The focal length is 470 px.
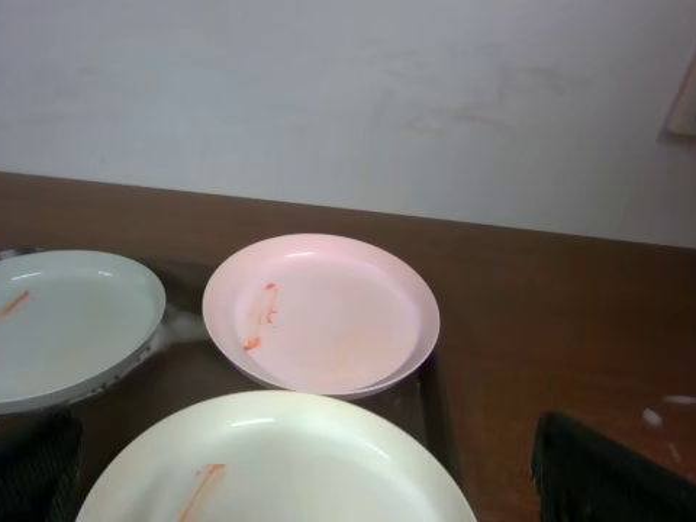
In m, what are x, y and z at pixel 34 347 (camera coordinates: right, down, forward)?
(-0.231, 0.064, 0.324)

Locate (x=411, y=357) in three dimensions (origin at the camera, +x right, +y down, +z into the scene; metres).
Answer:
(0.046, 0.072, 0.356)

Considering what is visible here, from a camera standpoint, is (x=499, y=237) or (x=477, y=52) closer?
(x=477, y=52)

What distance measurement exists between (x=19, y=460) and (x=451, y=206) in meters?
0.59

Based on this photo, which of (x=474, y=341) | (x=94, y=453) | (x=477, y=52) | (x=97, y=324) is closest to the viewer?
(x=94, y=453)

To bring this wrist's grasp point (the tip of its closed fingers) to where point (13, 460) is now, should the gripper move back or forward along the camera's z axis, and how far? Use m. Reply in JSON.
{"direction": "back", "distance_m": 0.025}

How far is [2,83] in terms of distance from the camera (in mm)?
559

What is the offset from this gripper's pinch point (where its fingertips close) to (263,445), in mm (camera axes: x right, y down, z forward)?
(-41, 75, 180)

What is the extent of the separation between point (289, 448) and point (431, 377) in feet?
0.42

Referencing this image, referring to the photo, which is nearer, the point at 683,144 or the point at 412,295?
the point at 412,295

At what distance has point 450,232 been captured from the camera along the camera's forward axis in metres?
0.60

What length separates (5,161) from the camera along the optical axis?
2.006ft

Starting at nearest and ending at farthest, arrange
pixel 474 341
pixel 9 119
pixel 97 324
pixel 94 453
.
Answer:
pixel 94 453
pixel 97 324
pixel 474 341
pixel 9 119

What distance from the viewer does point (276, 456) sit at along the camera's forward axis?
27.1 centimetres

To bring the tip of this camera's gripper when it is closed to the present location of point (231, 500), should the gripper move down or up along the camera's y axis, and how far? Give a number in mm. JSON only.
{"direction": "down", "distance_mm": 93}

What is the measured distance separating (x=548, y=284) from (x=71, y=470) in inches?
19.54

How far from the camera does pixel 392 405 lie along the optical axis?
0.33m

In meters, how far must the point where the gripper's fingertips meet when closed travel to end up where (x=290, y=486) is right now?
0.19

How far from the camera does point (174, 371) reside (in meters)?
0.32

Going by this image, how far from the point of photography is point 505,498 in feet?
0.92

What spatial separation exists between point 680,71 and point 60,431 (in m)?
0.66

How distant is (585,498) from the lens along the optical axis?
8.1 centimetres

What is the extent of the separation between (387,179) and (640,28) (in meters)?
0.30

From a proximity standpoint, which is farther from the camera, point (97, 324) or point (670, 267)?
point (670, 267)

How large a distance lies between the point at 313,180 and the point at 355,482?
0.42 m

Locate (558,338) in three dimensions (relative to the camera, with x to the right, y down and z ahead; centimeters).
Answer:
(18.2, 6.7, 42.7)

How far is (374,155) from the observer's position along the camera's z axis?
0.59 metres
